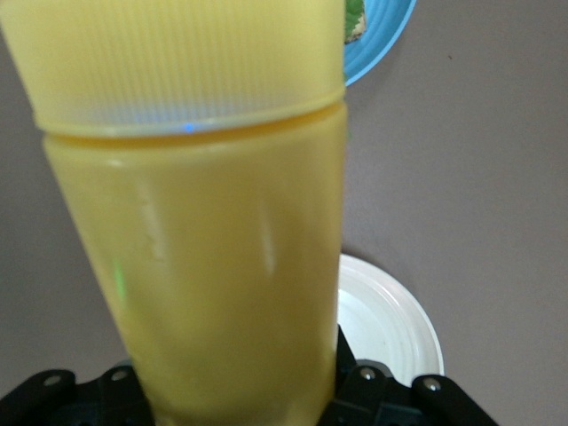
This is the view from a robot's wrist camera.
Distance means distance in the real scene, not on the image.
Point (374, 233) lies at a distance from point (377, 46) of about 0.136m.
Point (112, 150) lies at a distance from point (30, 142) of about 0.251m.
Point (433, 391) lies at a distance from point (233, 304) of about 0.069m.
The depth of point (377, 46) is 0.236m.
